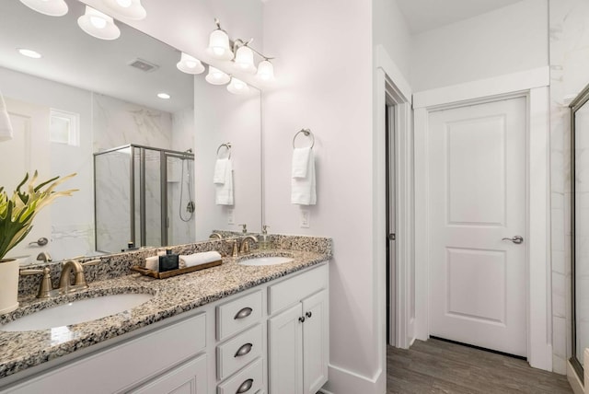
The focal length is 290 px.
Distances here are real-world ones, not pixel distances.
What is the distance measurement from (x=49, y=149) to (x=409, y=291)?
2564 mm

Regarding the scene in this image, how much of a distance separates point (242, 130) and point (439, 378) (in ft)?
7.32

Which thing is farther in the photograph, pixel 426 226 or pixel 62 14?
pixel 426 226

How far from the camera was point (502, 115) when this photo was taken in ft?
7.77

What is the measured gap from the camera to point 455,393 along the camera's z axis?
187cm

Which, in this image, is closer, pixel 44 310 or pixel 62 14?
pixel 44 310

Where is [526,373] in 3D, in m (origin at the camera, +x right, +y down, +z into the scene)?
(1.65, 1.25, 2.09)

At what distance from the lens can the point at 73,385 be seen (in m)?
0.74

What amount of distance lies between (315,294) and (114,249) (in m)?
1.09

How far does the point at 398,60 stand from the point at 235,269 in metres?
1.98

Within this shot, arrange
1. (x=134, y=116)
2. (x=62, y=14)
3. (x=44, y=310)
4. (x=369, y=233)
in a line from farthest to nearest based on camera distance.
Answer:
1. (x=369, y=233)
2. (x=134, y=116)
3. (x=62, y=14)
4. (x=44, y=310)

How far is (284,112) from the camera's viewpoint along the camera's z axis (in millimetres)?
2152

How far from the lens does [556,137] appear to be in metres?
2.10

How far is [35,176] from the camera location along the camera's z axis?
42.7 inches

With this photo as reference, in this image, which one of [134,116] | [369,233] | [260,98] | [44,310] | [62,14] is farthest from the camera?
[260,98]

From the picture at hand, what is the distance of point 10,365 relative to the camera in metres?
0.63

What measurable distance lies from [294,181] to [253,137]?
52 centimetres

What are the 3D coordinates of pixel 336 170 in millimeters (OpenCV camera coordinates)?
(272, -170, 1914)

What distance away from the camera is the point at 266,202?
2242 millimetres

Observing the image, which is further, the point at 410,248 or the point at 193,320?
the point at 410,248

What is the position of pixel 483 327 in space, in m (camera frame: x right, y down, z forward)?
(1.56, 1.07, 2.43)

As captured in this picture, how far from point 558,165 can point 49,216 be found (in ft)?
9.87

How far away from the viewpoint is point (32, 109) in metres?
1.14
